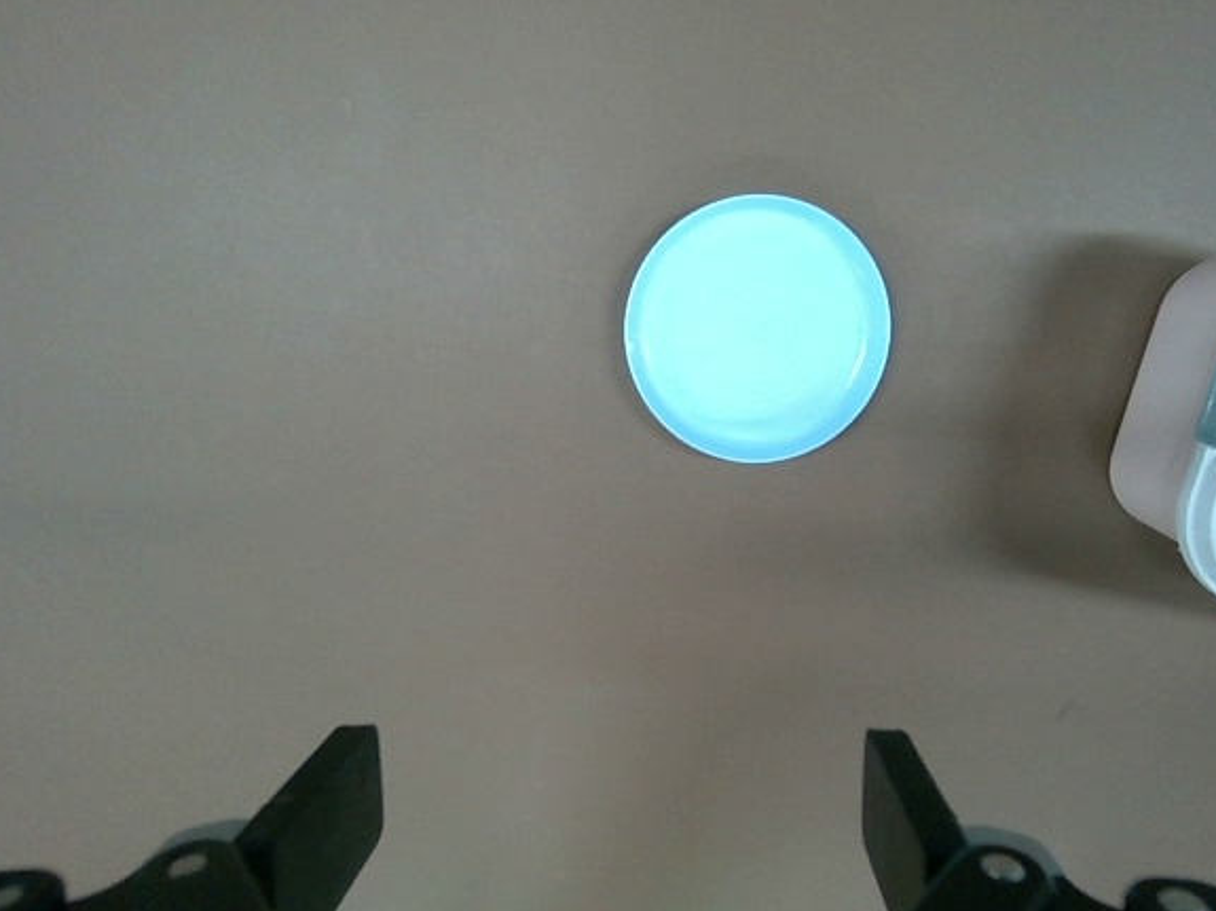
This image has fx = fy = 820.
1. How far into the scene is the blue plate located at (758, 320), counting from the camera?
Looks like 58.4 cm.
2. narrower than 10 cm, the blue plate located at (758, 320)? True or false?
false
